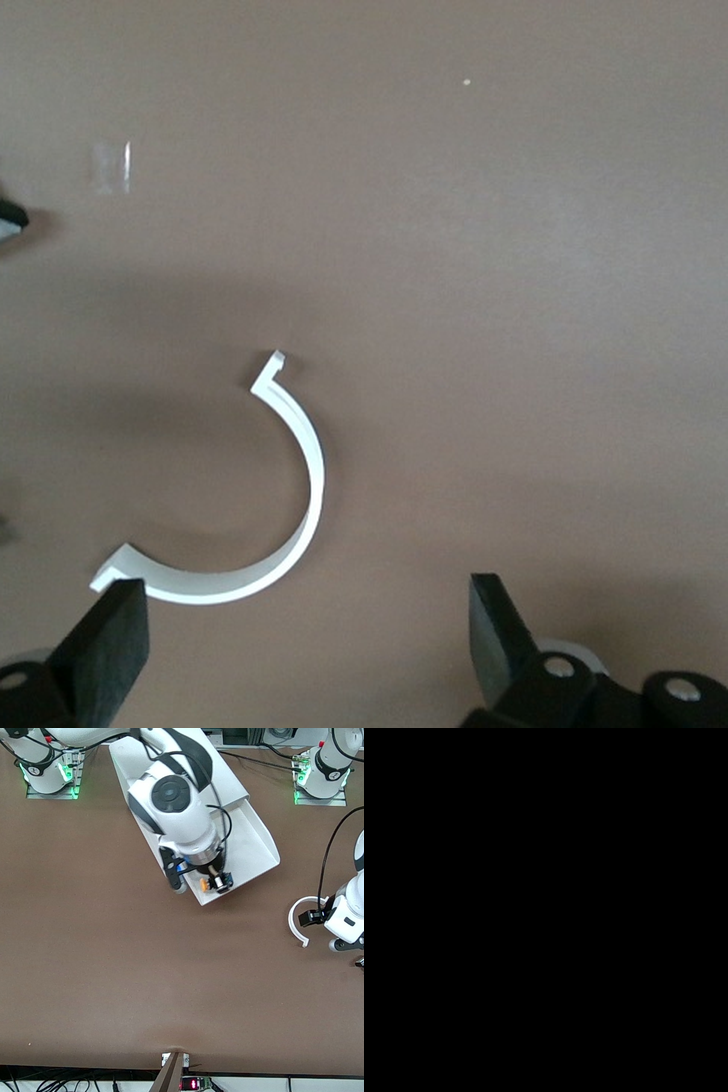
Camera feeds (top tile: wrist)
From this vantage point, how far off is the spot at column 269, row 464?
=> Maybe 37.8 cm.
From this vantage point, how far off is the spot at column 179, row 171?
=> Maybe 34.3 cm.
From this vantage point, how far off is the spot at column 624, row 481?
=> Maybe 39.0 cm.
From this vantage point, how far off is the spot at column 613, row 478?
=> Maybe 39.0 cm.
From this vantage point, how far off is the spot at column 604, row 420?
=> Maybe 38.2 cm.
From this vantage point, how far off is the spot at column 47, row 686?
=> Maybe 10.1 cm.
